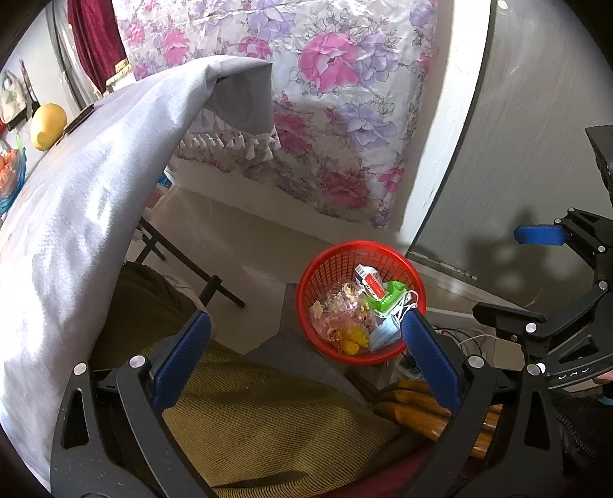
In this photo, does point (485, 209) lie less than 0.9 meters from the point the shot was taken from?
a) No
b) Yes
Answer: b
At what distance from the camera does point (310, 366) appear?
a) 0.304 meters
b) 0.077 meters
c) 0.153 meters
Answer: a
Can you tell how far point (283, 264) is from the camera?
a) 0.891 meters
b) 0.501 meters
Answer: a
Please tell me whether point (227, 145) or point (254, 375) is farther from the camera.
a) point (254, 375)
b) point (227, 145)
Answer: b
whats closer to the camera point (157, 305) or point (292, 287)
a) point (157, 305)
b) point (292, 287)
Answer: a
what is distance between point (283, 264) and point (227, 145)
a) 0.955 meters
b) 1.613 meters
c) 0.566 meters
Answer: c
